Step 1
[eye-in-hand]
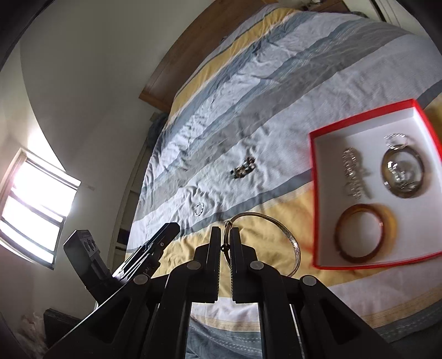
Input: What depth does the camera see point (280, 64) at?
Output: 18.2 in.
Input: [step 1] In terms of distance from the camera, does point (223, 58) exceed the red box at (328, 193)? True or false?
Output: True.
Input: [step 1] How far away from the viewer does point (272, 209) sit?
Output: 11.5 in.
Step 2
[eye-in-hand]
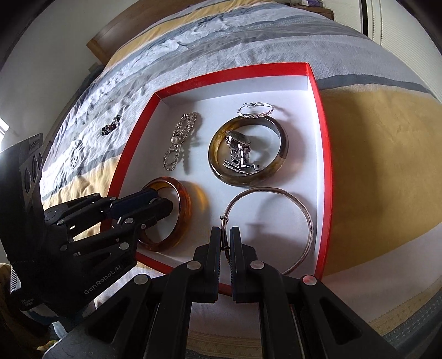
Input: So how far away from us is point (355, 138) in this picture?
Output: 4.6 in.
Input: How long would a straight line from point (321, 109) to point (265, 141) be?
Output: 2.4 in.
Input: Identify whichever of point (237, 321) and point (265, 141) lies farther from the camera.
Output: Point (265, 141).
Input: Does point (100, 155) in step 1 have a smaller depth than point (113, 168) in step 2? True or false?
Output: False.
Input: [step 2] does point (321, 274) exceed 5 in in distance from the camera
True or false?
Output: False.
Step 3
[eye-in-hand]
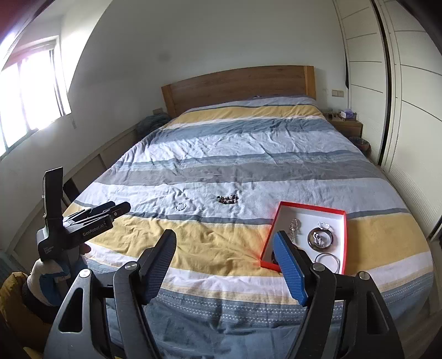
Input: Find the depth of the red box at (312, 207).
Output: 17.7 in.
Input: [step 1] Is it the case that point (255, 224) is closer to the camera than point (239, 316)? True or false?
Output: False.
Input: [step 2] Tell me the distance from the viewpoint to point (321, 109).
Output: 4.1 in.
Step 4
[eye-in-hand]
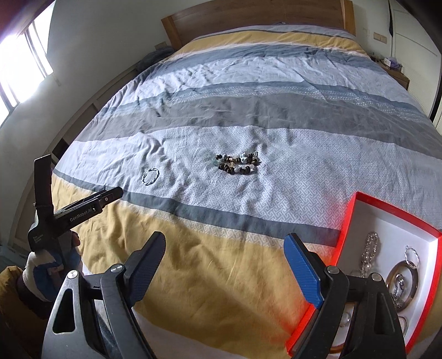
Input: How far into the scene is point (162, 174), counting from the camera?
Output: 12.1 in.
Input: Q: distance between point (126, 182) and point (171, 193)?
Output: 5.4 in.
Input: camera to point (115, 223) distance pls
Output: 10.8 in.
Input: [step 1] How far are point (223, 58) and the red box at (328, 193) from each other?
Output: 52.4 in.
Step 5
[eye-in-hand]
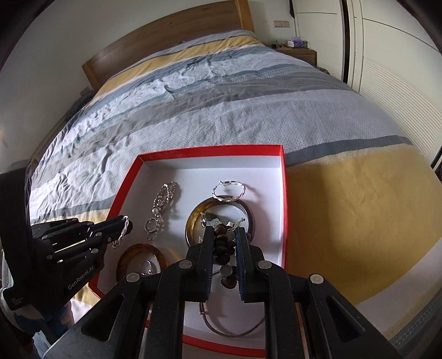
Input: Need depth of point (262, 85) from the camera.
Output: 14.2 in.
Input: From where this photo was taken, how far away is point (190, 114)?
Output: 12.9 in.
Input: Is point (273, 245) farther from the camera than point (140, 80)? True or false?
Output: False.
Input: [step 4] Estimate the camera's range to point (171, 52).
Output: 53.1 in.
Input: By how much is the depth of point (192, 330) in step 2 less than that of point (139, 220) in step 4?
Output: 6.4 in.
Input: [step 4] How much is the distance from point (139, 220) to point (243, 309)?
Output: 8.6 in.
